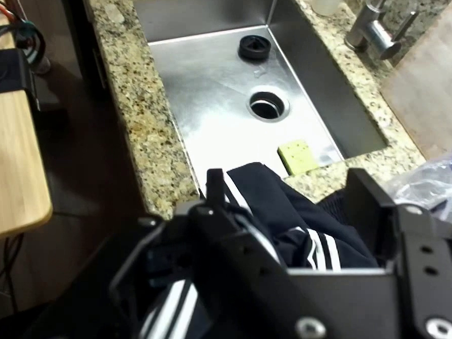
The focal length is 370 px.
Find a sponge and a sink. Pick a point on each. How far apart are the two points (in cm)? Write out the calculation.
Sponge: pixel (297, 157), depth ≈ 78.2 cm
Sink: pixel (218, 89), depth ≈ 87.9 cm
Gap across the image ≈ 22.9 cm
Depth gap = 87.9 − 78.2 = 9.7 cm
Distance = √(gap across the image² + depth gap²) = √(22.9² + 9.7²) = 24.9 cm
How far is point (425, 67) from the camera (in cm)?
65.9
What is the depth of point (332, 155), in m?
0.829
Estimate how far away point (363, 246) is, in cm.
48.0
